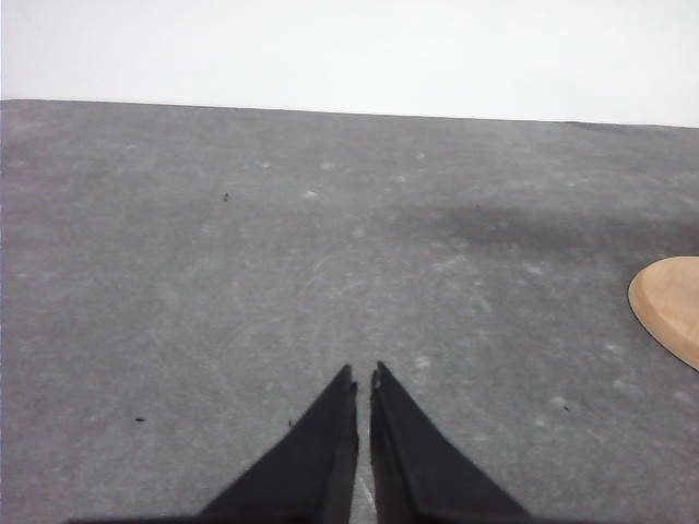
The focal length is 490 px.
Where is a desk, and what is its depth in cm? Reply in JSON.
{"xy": [523, 224], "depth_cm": 45.1}
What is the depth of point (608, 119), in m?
0.740
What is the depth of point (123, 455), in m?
0.227
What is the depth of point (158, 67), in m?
0.649
